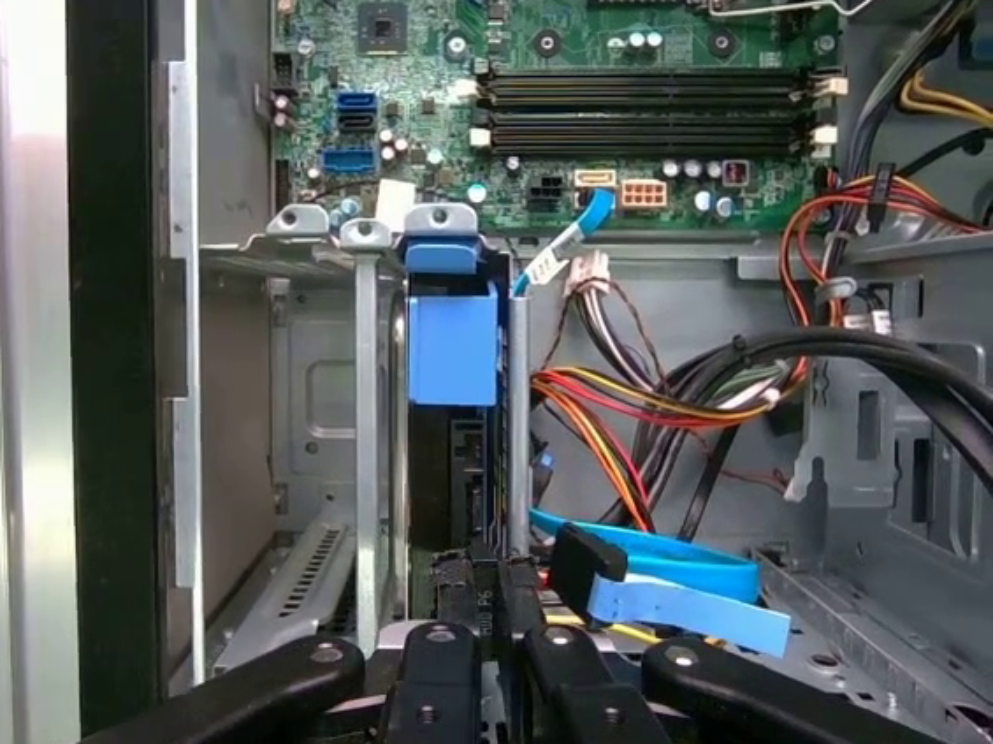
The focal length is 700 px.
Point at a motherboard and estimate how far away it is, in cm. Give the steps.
Position in the image: (507, 60)
Edge pixels: (273, 70), (830, 70)
Size in pixels = 830 - 273 = 557 px
Real size ≈ 23.9 cm
Distance from the camera = focal length * real size / size in pixels = 700 * 23.9 / 557 = 30.0 cm
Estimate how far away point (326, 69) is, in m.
0.310
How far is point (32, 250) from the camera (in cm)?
33.7
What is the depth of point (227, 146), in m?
0.255
